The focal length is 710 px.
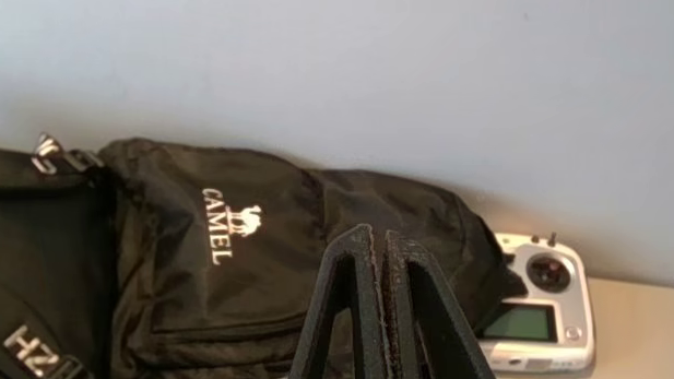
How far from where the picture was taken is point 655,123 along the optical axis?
2.219 feet

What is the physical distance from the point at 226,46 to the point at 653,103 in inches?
15.58

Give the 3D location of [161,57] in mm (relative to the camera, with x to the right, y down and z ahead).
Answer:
(-169, -125, 693)

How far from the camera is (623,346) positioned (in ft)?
2.433

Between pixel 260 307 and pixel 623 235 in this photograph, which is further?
pixel 623 235

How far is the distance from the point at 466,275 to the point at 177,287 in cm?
26.4

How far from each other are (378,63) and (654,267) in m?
0.402

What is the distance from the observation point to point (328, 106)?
70.8 cm

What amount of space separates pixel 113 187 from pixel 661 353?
0.600 m

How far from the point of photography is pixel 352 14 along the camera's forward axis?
0.641m

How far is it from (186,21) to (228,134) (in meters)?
0.129

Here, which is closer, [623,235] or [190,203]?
[190,203]

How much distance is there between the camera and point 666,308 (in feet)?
2.588

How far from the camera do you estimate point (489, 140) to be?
0.711m

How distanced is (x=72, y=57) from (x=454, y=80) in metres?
0.371

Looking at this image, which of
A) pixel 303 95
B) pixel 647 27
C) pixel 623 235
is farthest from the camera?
pixel 623 235

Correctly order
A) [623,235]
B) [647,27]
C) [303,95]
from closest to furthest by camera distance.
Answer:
[647,27] → [303,95] → [623,235]

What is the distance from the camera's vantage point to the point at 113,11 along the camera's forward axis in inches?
26.20

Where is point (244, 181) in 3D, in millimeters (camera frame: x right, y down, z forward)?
(-92, -6, 704)

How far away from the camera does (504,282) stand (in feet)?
2.328

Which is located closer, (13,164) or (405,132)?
(13,164)

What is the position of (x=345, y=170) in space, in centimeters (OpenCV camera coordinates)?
(0.8, -1.8, 75.1)

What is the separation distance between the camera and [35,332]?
0.518 m
